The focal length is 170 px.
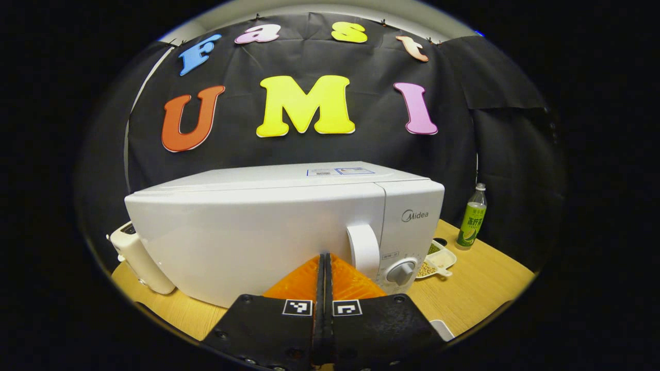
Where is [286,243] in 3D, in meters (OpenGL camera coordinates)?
(-0.035, -0.053, -0.129)

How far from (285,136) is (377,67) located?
573 millimetres

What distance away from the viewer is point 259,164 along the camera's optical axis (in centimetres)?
53.9

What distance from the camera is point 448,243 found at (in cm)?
37.6

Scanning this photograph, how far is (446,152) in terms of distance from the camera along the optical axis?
24.28 inches

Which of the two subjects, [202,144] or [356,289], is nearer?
[356,289]

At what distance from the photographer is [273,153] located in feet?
1.79

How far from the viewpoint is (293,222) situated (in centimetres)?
12.5

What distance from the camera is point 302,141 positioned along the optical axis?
559 millimetres

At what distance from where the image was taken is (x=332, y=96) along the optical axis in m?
0.55

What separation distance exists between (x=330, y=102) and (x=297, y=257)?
0.61 meters

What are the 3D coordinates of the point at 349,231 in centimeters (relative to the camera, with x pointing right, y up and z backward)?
(1.8, -4.0, -12.8)

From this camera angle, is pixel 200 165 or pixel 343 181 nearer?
pixel 343 181

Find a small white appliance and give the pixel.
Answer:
(139, 255)

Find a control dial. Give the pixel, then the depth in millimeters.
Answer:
[401,271], 151 millimeters

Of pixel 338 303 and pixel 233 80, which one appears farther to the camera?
pixel 233 80

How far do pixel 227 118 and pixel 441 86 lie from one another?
104.2 centimetres

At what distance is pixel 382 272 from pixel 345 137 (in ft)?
1.76

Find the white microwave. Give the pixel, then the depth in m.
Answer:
(247, 226), 0.121 m

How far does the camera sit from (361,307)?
0.06 meters
